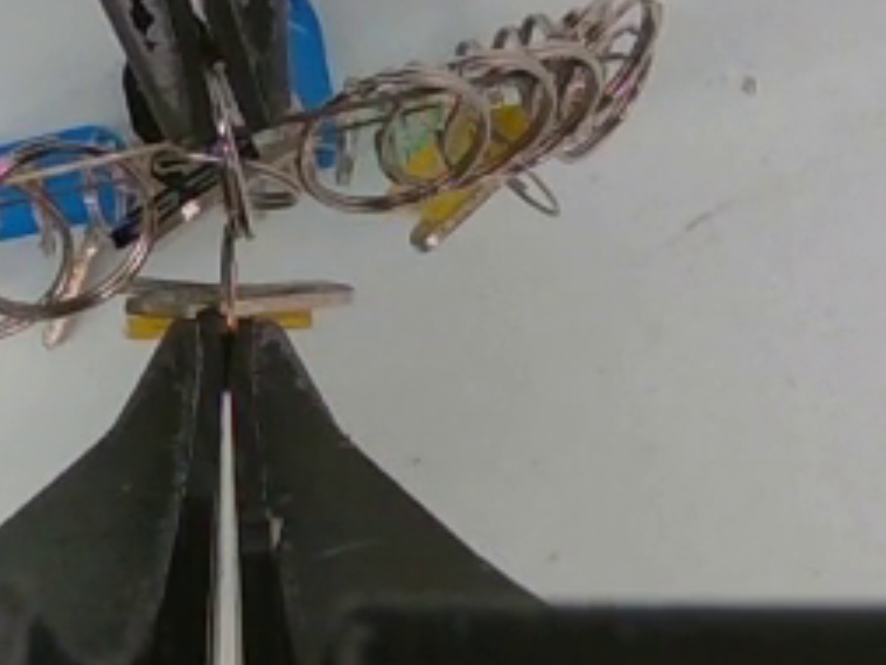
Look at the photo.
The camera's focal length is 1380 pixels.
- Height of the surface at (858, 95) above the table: 0 mm
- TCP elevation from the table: 183 mm
